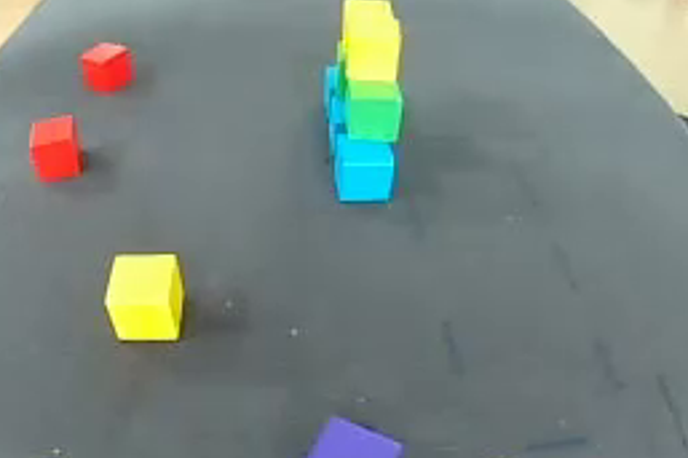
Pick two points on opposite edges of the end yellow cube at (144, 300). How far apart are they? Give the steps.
Actual span: about 3.9 cm
Edge pixels: (144, 255), (144, 338)
Span in the image = 338 - 255 = 83 px
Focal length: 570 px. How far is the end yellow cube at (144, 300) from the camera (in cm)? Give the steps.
Distance from the camera = focal length * actual span / span in the image = 570 * 3.9 / 83 = 26.8 cm
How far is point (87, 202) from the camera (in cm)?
34.0
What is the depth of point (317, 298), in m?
0.29
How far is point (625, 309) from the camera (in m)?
0.28
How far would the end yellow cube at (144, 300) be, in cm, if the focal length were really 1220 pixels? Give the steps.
Distance from the camera = focal length * actual span / span in the image = 1220 * 3.9 / 83 = 57.3 cm
